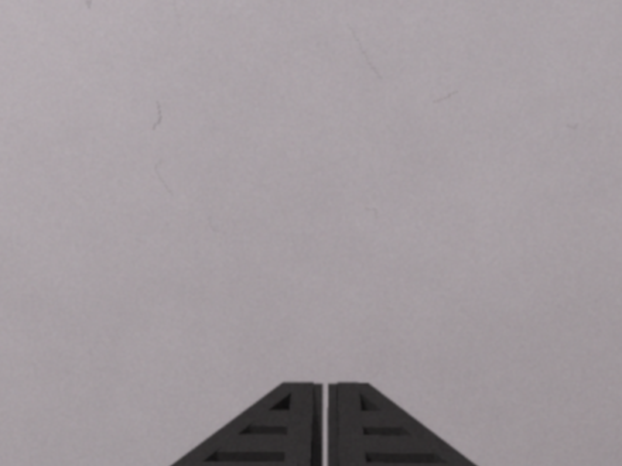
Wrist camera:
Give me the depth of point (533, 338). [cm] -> Roughly 15.5 cm.
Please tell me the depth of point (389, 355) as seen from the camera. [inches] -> The camera is 6.2 in from point (389, 355).
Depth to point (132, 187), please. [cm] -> About 14.3 cm.
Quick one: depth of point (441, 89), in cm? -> Approximately 13.2 cm.
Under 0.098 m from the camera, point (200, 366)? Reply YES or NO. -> NO
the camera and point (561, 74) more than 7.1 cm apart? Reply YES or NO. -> YES
